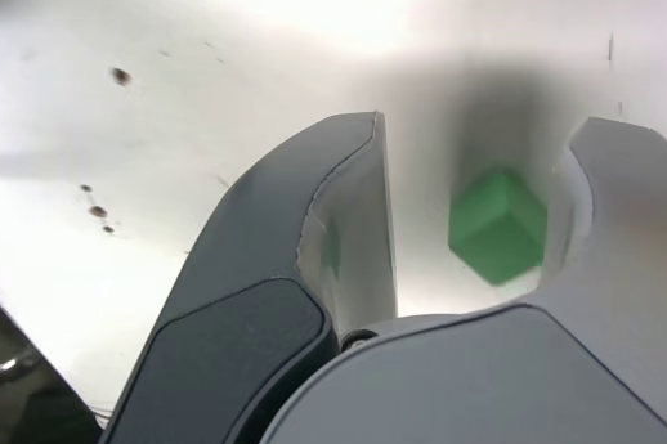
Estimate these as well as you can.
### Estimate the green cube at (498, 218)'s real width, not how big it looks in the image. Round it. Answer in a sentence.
The width across the green cube at (498, 218) works out to 5 cm.

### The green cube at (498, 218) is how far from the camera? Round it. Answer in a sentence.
The depth of the green cube at (498, 218) is 25 cm.

